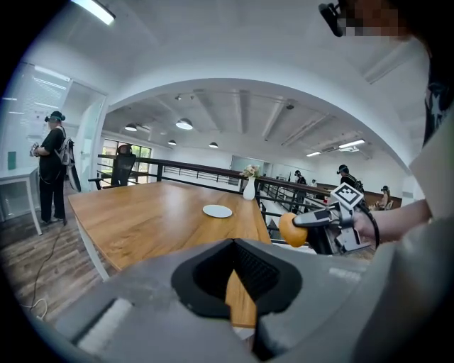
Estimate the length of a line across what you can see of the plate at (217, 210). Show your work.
Actual size ≈ 15.5 cm
Edges: (202, 209), (232, 213)
Size in pixels = √((232 − 202)² + (213 − 209)²) = 30 px
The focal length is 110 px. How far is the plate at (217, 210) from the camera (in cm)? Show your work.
Depth = focal length × actual size ÷ size in pixels = 110 × 15.5 ÷ 30 = 56.8 cm
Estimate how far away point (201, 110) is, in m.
3.721
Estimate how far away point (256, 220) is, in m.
0.540
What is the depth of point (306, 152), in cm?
497.4
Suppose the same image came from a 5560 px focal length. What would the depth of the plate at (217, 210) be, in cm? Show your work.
Depth = focal length × actual size ÷ size in pixels = 5560 × 15.5 ÷ 30 = 2872.7 cm
